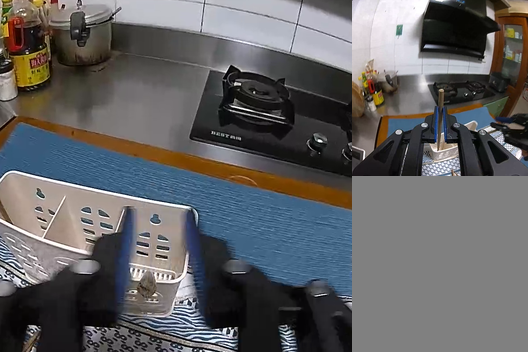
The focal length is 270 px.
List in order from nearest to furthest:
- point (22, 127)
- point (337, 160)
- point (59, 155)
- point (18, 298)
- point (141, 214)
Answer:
1. point (18, 298)
2. point (141, 214)
3. point (59, 155)
4. point (22, 127)
5. point (337, 160)

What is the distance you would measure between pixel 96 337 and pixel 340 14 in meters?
1.066

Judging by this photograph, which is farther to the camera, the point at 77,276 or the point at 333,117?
the point at 333,117

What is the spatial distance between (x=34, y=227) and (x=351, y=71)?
106.9cm

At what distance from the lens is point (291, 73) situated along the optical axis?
0.861m

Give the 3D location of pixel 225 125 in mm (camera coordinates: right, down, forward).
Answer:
(122, -123, 659)

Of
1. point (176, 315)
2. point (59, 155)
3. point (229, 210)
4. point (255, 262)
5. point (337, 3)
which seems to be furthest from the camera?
point (337, 3)

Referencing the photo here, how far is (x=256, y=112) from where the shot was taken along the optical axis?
0.687m

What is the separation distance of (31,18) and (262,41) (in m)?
0.749

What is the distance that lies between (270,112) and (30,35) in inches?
27.13

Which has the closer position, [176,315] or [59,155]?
[176,315]

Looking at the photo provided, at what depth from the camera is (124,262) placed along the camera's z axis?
94 mm

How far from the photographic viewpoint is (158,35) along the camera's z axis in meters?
0.886

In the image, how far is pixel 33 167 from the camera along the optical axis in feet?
1.446

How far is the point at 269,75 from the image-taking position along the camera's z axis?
2.921 ft

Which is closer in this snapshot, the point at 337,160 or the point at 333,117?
the point at 337,160

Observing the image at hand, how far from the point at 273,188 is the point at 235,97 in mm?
324

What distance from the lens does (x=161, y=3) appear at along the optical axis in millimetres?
821

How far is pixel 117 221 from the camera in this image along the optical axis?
0.265 m

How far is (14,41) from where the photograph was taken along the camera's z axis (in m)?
0.585

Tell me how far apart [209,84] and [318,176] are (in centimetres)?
44.4

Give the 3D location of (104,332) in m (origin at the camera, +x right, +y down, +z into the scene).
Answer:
(-0.078, 0.185, 0.273)

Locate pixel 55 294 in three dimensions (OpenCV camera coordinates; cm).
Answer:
(-3.5, 3.6, 7.1)
